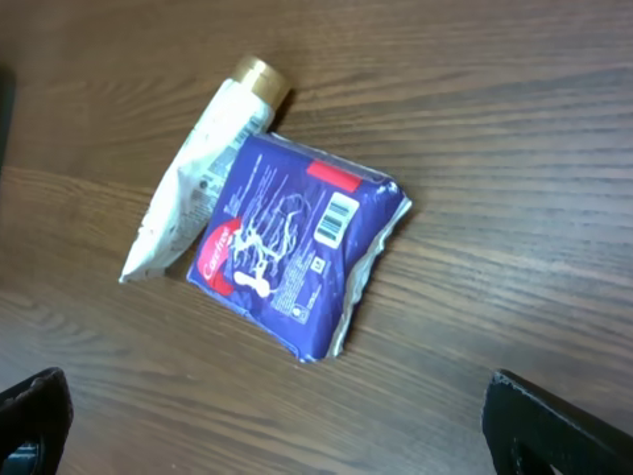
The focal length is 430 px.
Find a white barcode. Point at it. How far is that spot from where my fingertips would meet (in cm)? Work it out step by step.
Where the fingertips would meet: at (273, 392), depth ≈ 9.5 cm
White barcode: at (340, 209), depth ≈ 27.1 cm
Ahead = object depth - fingertip depth = 27.1 - 9.5 = 17.6 cm
Right of the fingertips ≈ 4.2 cm
Down from the fingertips ≈ -5.1 cm
Straight-line distance = √(ahead² + right² + down²) = √(17.6² + 4.2² + (-5.1)²) = 18.8 cm
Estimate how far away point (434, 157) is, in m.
0.30
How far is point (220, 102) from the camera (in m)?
0.35
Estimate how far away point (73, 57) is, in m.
0.55
